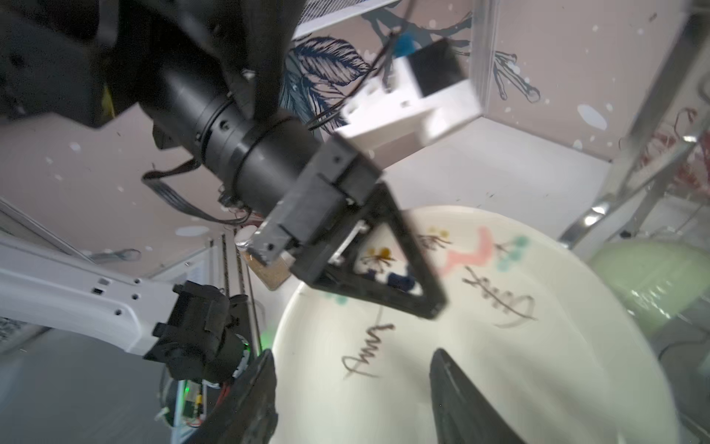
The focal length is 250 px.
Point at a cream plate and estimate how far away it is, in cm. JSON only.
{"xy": [538, 333], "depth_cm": 13.9}
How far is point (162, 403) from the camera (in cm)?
36.4
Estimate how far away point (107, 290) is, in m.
0.250
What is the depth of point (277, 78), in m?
0.130
